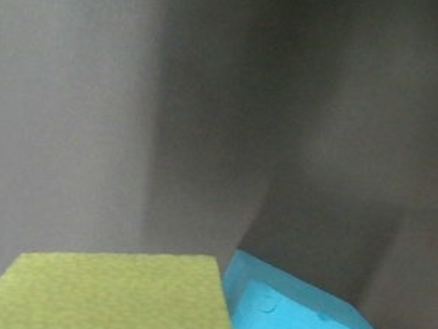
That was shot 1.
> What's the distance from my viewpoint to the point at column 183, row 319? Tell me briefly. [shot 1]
Close to 124 millimeters.
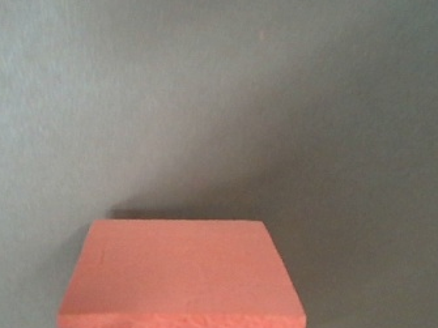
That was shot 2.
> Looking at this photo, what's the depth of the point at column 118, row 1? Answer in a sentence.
The camera is 166 millimeters from the point at column 118, row 1.
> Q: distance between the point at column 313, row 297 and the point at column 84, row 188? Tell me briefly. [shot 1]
Looks like 117 millimeters.
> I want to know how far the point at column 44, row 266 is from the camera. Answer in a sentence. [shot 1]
I'd say 153 millimeters.
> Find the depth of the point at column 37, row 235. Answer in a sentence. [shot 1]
I'd say 273 millimeters.
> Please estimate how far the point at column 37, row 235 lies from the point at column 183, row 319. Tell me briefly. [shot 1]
Around 170 millimeters, point to point.
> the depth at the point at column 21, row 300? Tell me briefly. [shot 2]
Estimated at 188 millimeters.
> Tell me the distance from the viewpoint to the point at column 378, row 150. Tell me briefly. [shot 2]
186 millimeters.
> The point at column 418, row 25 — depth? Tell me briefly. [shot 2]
Close to 176 millimeters.
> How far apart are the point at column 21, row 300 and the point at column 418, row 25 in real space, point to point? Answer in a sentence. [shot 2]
I'd say 174 millimeters.
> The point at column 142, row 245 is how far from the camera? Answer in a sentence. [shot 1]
The depth is 275 millimeters.
